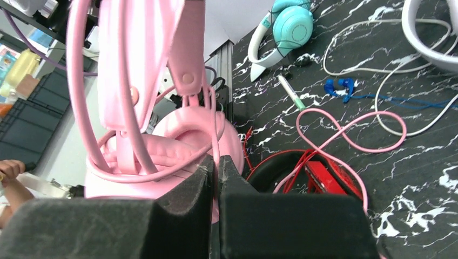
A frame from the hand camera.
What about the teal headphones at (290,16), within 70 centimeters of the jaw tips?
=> Yes.
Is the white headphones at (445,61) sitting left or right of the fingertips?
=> Right.
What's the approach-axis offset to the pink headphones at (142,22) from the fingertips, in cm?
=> 5.6 centimeters.
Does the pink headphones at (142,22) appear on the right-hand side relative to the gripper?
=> No.
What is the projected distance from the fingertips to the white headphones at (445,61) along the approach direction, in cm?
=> 15.7 centimeters.
